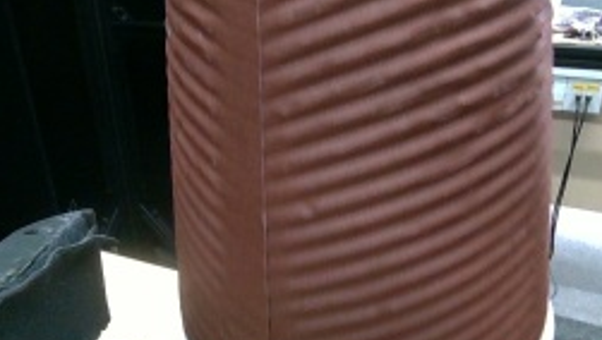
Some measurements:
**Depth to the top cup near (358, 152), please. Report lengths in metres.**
About 0.076 m

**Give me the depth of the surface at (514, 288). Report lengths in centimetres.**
About 9.0 cm

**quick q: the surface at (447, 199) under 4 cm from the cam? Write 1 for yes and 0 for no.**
0

